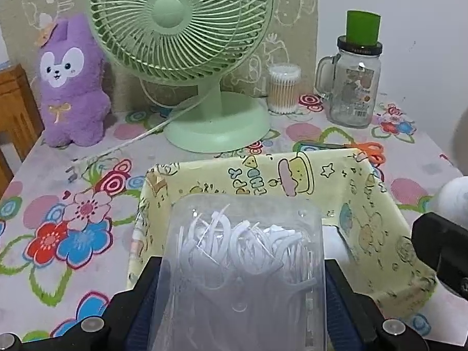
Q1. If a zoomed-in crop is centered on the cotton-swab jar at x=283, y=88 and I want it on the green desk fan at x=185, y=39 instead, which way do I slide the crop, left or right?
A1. left

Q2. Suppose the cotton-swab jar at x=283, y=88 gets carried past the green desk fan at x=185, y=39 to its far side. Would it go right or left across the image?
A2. left

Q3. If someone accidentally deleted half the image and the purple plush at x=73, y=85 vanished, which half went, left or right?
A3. left

